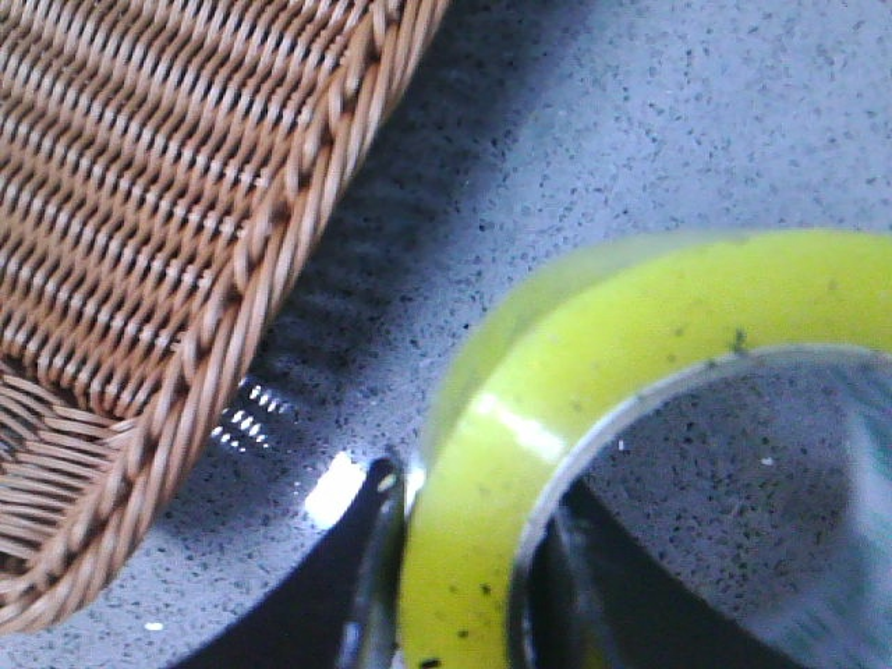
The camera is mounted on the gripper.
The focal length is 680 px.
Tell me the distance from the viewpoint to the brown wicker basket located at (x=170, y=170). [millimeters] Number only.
233
